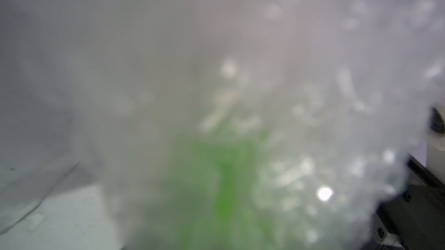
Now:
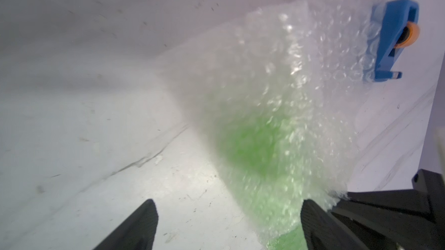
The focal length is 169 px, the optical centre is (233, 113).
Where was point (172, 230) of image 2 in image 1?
out of view
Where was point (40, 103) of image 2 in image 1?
out of view
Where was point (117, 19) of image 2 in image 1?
out of view
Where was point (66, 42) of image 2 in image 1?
out of view
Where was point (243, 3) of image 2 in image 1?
out of view
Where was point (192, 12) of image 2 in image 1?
out of view
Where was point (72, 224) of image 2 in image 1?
out of view
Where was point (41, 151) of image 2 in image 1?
out of view
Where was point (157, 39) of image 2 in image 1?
out of view
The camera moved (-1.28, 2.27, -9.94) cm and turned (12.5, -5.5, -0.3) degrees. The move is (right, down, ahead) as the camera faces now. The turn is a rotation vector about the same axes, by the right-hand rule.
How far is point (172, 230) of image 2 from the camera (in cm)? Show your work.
Same point in image 1: out of view, so can't triangulate
Depth by eye: about 19.9 cm
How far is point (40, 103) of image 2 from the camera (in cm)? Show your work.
Same point in image 1: out of view, so can't triangulate
Depth by eye: about 13.3 cm
